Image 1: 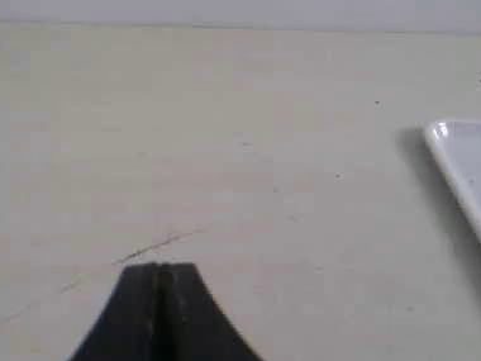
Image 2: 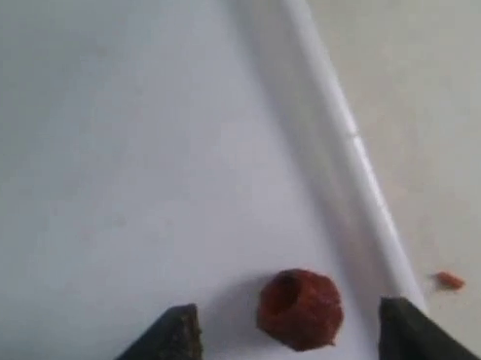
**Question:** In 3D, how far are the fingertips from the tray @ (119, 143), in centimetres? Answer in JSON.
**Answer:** {"result_cm": 7.9}

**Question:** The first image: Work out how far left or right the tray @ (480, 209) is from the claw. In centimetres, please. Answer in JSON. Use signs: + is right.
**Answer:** {"right_cm": 22.3}

